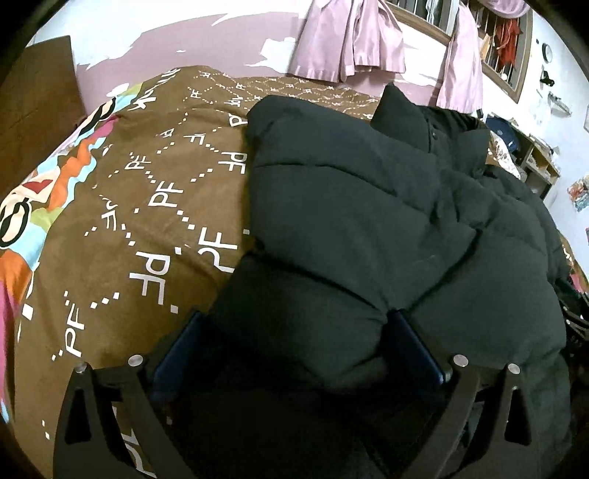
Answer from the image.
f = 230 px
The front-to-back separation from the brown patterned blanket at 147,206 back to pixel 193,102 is 25 cm.
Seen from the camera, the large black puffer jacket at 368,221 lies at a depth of 12 cm.
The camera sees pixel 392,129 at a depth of 24 cm.
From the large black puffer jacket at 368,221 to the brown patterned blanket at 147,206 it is 16 cm.
